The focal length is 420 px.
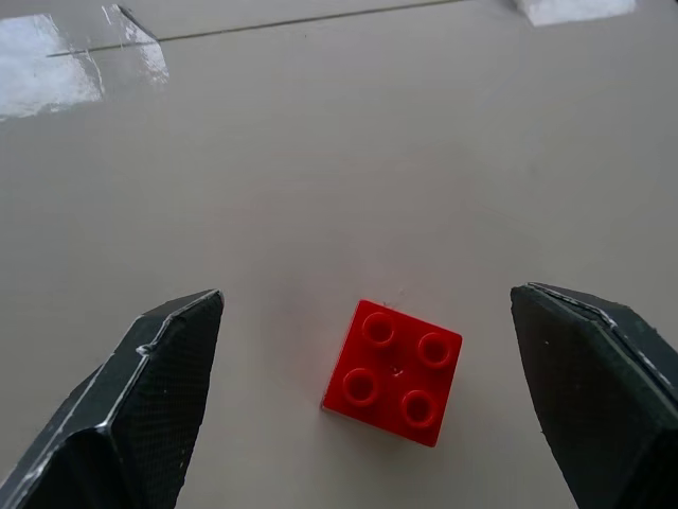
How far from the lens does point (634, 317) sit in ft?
0.229

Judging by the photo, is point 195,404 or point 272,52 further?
point 272,52

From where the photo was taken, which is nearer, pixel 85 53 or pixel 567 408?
pixel 567 408

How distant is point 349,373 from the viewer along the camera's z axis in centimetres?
11.2

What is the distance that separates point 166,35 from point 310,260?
0.118 metres

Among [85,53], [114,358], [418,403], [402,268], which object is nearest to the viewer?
[114,358]

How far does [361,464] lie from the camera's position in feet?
0.405

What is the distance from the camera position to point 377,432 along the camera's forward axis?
0.128 m

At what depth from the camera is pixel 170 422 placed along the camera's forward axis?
0.230 feet

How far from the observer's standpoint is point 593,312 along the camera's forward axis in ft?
0.241

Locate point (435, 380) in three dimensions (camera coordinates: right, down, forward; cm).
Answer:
(2.8, 3.4, 11.3)

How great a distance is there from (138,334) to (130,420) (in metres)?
0.016

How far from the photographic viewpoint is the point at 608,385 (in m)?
0.065

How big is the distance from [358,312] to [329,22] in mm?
147

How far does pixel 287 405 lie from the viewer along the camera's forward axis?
0.129 m

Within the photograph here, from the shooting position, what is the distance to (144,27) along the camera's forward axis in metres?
0.182

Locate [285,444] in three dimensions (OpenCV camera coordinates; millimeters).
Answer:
(-14, 57, 124)

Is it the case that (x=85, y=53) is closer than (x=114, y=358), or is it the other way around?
(x=114, y=358)

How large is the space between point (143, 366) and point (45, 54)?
180 mm

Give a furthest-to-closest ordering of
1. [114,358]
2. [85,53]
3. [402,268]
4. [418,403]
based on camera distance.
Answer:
[85,53]
[402,268]
[418,403]
[114,358]

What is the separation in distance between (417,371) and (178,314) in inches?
2.62

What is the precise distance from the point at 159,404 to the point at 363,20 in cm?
19.3

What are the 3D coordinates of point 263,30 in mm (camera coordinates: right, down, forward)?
(-32, -103, 191)
